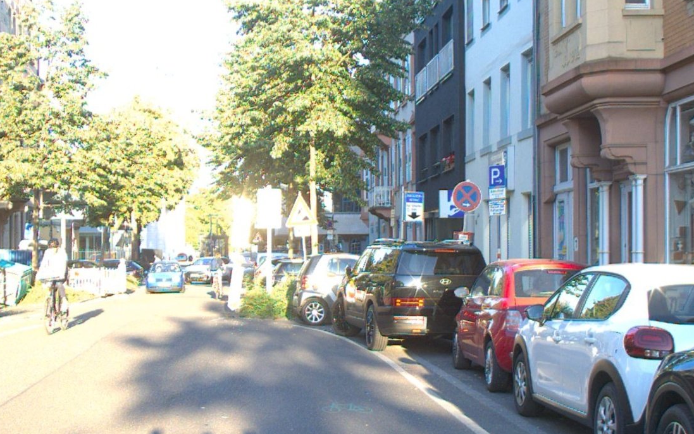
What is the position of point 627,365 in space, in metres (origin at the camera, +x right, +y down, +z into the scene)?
(2.03, 1.03, 7.52)

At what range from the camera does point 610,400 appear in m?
7.80

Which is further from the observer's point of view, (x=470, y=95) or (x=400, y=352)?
(x=470, y=95)

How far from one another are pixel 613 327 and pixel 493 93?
22542 millimetres

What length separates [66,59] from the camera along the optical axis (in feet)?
118

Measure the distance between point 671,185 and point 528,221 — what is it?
29.1 ft

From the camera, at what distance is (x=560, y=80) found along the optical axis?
19.0 meters

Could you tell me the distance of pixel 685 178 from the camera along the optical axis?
59.0 feet

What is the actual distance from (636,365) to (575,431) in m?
2.03

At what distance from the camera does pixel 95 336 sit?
62.9 ft

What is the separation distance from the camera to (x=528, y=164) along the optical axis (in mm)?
26083

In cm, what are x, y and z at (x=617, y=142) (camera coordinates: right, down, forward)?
(463, -121, 1796)

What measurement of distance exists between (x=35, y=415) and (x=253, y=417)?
2121mm

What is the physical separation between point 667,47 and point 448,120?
60.8ft

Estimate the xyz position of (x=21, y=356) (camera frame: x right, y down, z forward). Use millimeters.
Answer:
(-5102, 2084, 15685)

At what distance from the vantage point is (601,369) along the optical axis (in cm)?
792

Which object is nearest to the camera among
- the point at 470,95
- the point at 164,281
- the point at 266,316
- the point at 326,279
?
the point at 326,279

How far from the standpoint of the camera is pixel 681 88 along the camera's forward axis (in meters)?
17.1

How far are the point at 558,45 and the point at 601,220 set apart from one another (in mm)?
3241

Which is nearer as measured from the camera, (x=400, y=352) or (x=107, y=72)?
(x=400, y=352)

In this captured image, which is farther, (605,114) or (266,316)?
(266,316)

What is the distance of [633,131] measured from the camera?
18.0 metres

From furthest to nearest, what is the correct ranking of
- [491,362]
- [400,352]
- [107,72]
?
[107,72] > [400,352] > [491,362]
